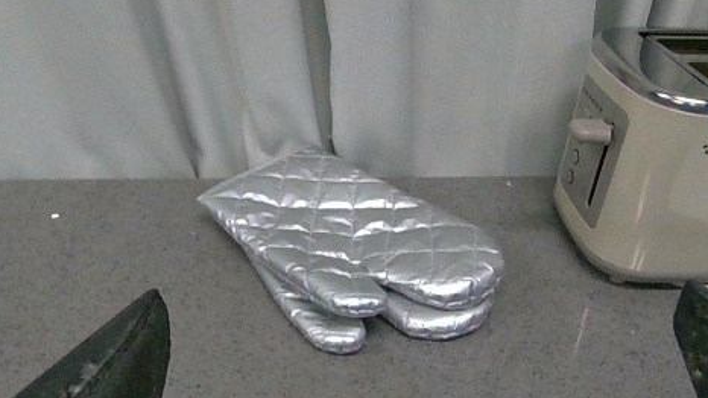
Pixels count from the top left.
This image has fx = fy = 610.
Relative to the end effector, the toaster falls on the right.
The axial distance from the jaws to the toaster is 326 millimeters.
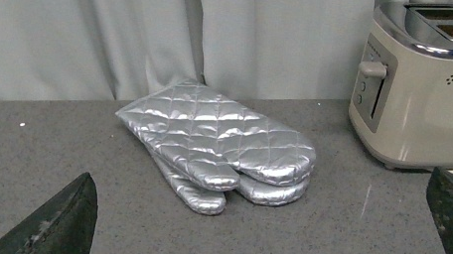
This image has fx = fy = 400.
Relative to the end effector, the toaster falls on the right.
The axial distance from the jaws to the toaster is 326 millimeters.
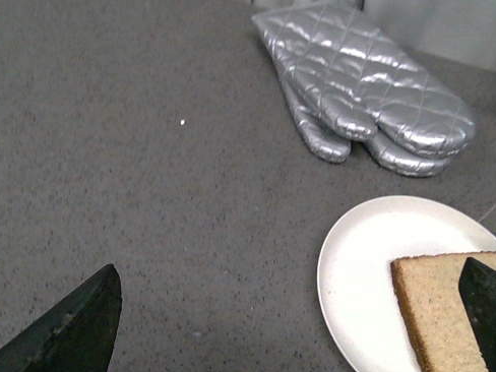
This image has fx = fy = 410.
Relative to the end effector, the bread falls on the right.
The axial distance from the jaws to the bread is 179 millimeters.
